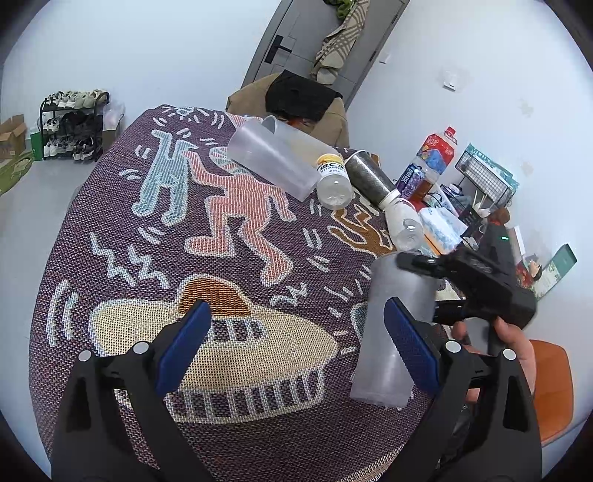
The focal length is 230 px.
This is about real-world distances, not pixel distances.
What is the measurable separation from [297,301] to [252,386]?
0.336 ft

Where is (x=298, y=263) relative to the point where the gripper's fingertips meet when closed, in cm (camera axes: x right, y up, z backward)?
(0.3, 0.4, -14.8)

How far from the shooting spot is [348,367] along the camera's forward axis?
0.670ft

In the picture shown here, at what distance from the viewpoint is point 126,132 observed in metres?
0.28

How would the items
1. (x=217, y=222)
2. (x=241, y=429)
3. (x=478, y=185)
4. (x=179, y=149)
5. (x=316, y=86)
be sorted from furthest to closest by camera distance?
(x=316, y=86)
(x=478, y=185)
(x=179, y=149)
(x=217, y=222)
(x=241, y=429)

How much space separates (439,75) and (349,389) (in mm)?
1576

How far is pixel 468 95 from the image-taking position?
77.6cm

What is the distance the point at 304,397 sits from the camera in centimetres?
16.7

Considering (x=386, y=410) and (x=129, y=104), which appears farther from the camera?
(x=129, y=104)

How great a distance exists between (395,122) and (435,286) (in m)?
1.45

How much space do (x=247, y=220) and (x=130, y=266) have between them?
16.1 cm

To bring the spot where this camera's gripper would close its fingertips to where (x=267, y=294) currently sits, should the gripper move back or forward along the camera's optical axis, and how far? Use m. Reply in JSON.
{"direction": "forward", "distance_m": 0.098}

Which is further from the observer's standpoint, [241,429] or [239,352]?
[239,352]

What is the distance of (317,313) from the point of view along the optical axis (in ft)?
0.78

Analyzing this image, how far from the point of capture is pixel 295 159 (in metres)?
0.36

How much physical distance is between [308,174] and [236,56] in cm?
150.5

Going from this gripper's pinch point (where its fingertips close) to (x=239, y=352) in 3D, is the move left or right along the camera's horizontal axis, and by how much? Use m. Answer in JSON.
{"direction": "left", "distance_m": 0.049}

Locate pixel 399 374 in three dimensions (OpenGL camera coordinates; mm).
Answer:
(89, -119, -158)

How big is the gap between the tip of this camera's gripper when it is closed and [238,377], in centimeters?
9.7

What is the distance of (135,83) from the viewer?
103.7cm

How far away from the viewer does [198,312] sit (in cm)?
10.0

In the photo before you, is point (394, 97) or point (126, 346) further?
point (394, 97)

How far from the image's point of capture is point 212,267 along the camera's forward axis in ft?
0.73

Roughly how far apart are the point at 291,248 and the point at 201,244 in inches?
4.49

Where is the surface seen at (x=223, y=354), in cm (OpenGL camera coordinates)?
(-6.1, -9.8, -16.7)

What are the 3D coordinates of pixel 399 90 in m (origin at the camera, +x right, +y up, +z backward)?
(0.712, 1.016, -1.218)

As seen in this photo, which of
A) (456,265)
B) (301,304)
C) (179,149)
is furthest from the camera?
(179,149)
